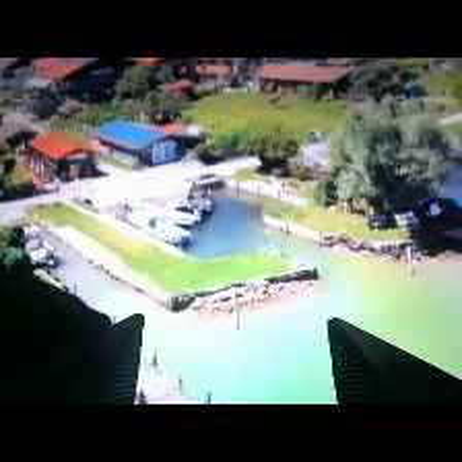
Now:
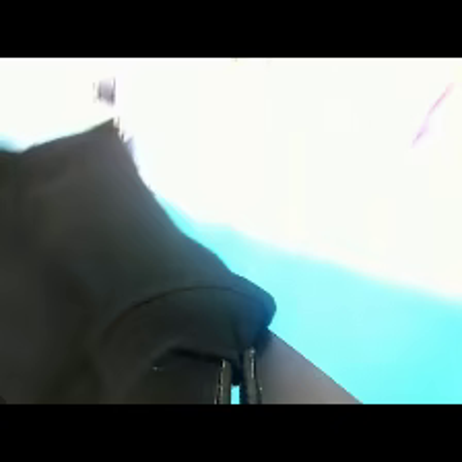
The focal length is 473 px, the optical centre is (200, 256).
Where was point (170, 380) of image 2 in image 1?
on the gripper
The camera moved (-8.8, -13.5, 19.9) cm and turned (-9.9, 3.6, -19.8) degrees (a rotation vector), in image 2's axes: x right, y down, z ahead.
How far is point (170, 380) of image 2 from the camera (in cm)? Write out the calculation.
Match in image 1: it moves with the camera, so can't triangulate
Depth ≈ 11.0 cm
